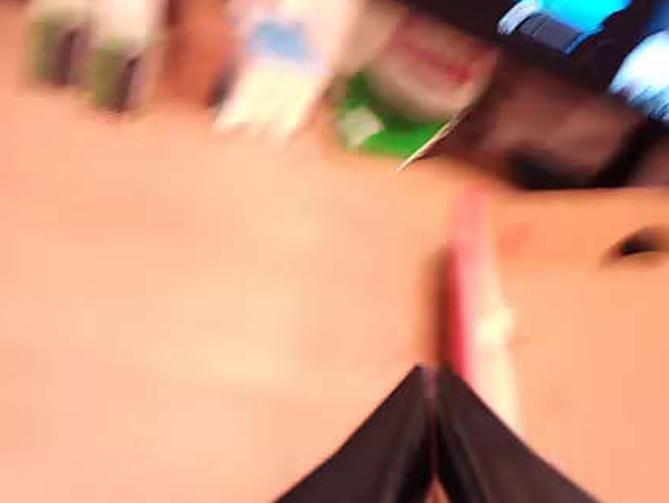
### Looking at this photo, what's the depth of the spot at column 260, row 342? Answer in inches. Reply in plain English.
The spot at column 260, row 342 sits 13.6 in from the camera.

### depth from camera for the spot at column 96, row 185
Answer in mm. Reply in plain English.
The depth of the spot at column 96, row 185 is 399 mm.

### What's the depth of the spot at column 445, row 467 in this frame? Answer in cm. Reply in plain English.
From the lens, the spot at column 445, row 467 is about 11.0 cm away.

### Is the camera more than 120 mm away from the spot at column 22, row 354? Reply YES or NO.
YES

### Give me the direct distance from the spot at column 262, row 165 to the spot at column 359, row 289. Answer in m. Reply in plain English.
A straight line from the spot at column 262, row 165 to the spot at column 359, row 289 would be 0.124 m long.

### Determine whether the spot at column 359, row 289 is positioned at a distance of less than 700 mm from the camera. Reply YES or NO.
YES

